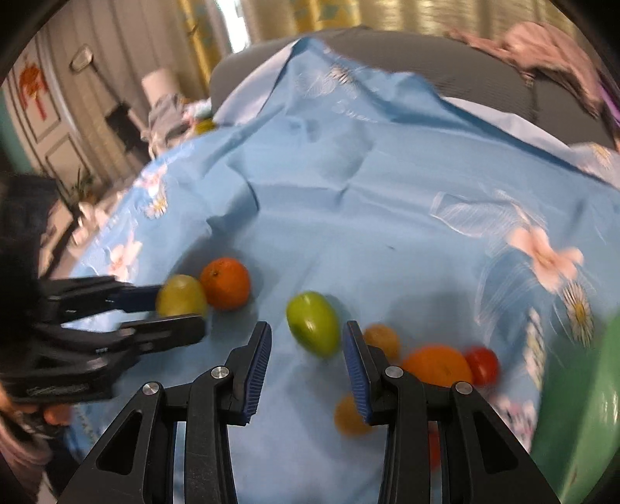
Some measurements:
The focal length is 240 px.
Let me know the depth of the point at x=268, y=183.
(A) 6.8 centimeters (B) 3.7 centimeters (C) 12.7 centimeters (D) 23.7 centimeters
D

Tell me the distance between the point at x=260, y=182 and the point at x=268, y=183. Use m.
0.011 meters.

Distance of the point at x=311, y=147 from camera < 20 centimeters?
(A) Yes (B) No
B

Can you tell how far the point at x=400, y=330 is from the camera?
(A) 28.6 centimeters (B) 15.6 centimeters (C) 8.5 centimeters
B

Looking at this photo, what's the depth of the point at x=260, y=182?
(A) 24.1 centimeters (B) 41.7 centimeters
A

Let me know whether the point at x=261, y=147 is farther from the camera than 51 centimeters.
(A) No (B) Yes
A

